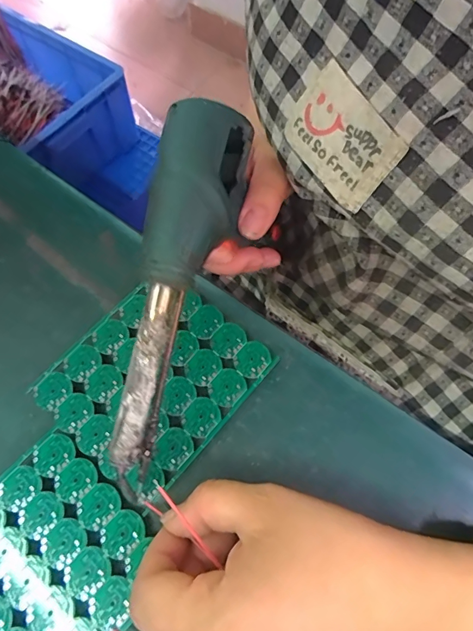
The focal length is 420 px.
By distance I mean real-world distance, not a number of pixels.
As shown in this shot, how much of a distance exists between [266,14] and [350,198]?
103 millimetres

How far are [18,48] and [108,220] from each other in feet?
3.194

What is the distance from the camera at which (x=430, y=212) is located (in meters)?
0.165

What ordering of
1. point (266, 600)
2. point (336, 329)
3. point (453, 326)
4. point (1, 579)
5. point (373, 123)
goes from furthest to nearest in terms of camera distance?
1. point (336, 329)
2. point (453, 326)
3. point (1, 579)
4. point (373, 123)
5. point (266, 600)

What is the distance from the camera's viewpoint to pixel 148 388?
187mm

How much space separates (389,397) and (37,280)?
25.1 centimetres

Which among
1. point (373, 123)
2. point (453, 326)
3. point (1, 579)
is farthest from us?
point (453, 326)

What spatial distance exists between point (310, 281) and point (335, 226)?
53 millimetres

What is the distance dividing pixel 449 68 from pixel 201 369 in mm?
177

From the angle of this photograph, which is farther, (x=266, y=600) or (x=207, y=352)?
(x=207, y=352)

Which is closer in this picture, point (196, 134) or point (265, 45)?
point (196, 134)

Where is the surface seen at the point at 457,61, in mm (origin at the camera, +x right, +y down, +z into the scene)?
(78, -90, 149)

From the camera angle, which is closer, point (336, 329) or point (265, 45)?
point (265, 45)

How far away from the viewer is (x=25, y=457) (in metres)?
0.220

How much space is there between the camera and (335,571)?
15.2 centimetres

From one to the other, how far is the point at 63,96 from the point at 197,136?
88.3 centimetres

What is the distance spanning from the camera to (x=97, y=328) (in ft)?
0.819

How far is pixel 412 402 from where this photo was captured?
0.289 m

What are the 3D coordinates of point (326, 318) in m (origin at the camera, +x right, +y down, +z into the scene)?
(0.065, 0.002, 0.304)

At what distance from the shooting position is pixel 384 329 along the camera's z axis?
10.31 inches

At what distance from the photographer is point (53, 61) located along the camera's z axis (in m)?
0.929

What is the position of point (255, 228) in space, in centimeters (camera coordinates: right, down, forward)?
(1.0, -4.8, 23.0)

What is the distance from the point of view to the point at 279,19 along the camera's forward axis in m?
0.200
